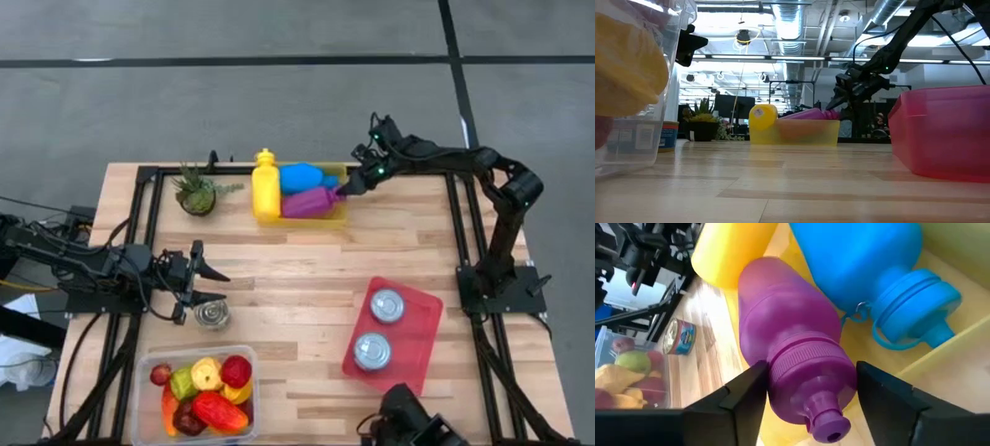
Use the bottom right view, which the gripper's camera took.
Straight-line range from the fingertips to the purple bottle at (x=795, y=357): 22 mm.
